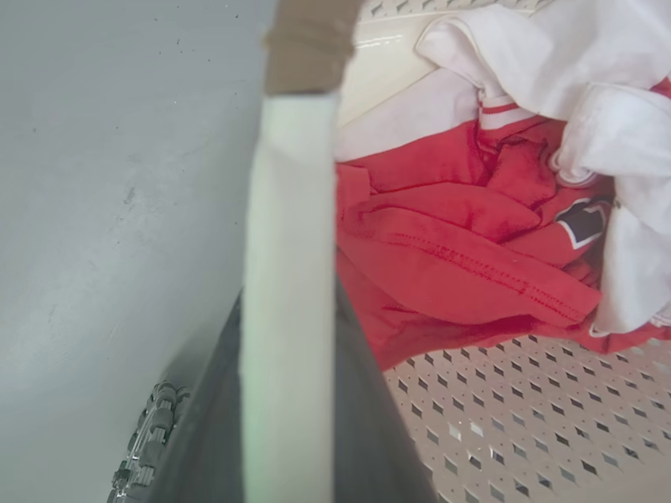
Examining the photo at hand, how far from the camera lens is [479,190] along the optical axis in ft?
0.75

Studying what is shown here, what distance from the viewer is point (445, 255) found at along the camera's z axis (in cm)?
22.4

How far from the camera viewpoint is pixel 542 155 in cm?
23.1

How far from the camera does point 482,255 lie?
0.723 feet

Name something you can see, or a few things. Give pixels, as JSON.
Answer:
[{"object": "white handle", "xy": [288, 204]}]

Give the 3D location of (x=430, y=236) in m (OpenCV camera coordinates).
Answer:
(0.053, -0.008, 0.223)

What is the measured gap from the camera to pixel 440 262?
0.22 metres

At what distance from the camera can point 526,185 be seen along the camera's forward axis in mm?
231

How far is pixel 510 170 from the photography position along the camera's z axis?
0.23 metres

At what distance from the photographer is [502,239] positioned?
232mm
